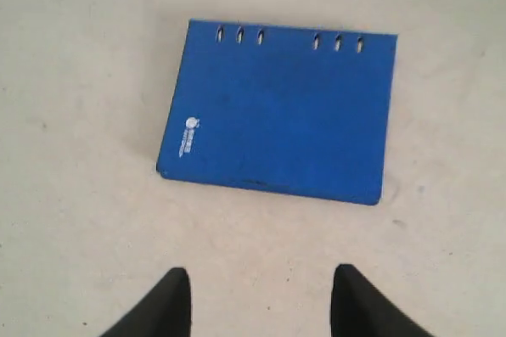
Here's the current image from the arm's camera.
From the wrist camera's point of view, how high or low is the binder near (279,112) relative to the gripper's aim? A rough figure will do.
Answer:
Up by 6 mm.
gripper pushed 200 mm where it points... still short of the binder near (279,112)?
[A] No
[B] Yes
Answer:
B
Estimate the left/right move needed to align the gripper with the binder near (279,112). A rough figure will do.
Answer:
Right by 17 mm.
